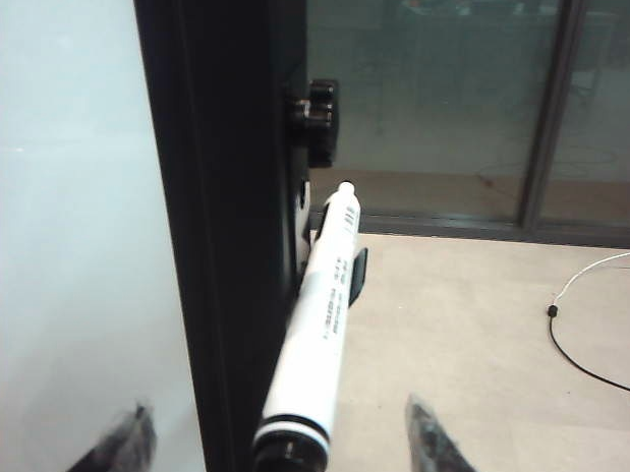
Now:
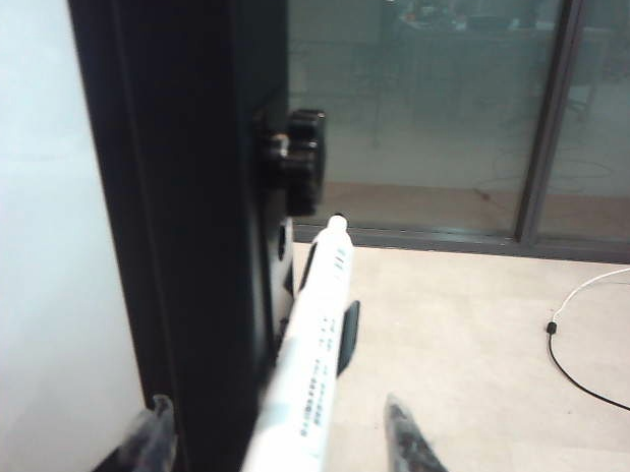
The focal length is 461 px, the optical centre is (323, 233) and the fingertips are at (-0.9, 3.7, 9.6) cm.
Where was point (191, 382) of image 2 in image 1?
[231, 313]
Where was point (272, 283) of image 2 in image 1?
[295, 229]
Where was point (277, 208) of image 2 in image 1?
[300, 162]
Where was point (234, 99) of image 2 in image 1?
[270, 68]
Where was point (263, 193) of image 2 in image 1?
[289, 149]
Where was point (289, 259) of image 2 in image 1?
[307, 213]
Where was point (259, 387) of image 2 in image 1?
[285, 316]
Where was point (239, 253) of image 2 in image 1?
[271, 198]
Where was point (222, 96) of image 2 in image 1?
[261, 65]
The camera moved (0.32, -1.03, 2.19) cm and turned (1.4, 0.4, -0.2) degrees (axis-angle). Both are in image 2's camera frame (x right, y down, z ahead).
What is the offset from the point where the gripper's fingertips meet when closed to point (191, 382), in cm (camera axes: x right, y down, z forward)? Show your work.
Match in image 1: (231, 313)
Lens distortion: small
Without the rotation = (231, 313) rotated by (-1.4, -0.4, 0.2) degrees = (227, 324)
Shift in y = 324 - 382 = -58 px
Pixels from centre = 324 - 233 = 91 px
Depth = (focal length × move down - pixels from centre × move ahead) / shift = (461 × (-1.03) - 91 × 2.19) / (-58) = (-474.83 - 199.29) / (-58) = -674.12 / (-58) = 11.6 cm
Right of the camera = (x - centre x) × depth / focal length = (191 - 323) × 11.6 / 461 = -3.3 cm
Down from the camera = (y - centre y) × depth / focal length = (382 - 233) × 11.6 / 461 = 3.7 cm
From the fingertips = (right, down, depth) - fingertips = (-3.3, 3.7, 11.6) - (-0.9, 3.7, 9.6) = (-2.4, 0.0, 2.0) cm
Between the fingers? no
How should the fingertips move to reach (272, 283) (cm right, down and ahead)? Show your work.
Match in image 1: (295, 229)
Lens distortion: small
Without the rotation = (295, 229) rotated by (-1.4, -0.4, 0.2) degrees = (292, 240)
Shift in y = 240 - 283 = -43 px
Pixels from centre = 240 - 233 = 7 px
Depth = (focal length × move down - pixels from centre × move ahead) / shift = (461 × (-1.03) - 7 × 2.19) / (-43) = (-474.83 - 15.33) / (-43) = -490.16 / (-43) = 11.4 cm
Right of the camera = (x - centre x) × depth / focal length = (272 - 323) × 11.4 / 461 = -1.3 cm
Down from the camera = (y - centre y) × depth / focal length = (283 - 233) × 11.4 / 461 = 1.2 cm
From the fingertips = (right, down, depth) - fingertips = (-1.3, 1.2, 11.4) - (-0.9, 3.7, 9.6) = (-0.4, -2.5, 1.8) cm
Between the fingers? no
